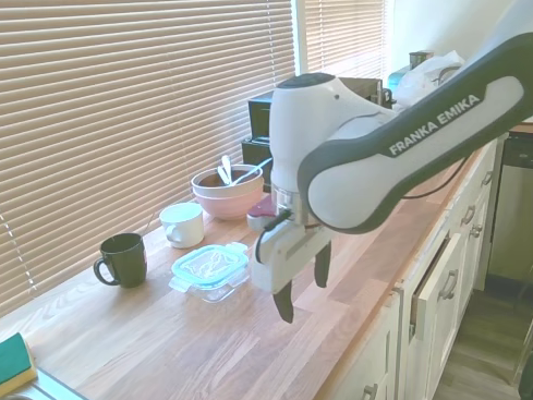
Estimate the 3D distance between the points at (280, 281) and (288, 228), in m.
0.072
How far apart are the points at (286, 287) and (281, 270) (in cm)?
4.9
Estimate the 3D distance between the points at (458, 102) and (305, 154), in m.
0.197
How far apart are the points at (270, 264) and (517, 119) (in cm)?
31.5
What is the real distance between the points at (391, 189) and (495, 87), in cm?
11.8
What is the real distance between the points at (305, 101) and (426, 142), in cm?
15.9
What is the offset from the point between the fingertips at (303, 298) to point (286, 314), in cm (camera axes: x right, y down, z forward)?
-2.6, 1.7, -3.7
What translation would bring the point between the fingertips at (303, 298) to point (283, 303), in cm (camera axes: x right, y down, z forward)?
-2.9, -0.3, -5.4
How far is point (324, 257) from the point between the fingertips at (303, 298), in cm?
7.3
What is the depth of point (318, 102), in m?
0.476
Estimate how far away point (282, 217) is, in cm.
54.3
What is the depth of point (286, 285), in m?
0.593
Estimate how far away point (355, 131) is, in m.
0.442
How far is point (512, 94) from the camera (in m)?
0.337
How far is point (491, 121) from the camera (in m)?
0.348
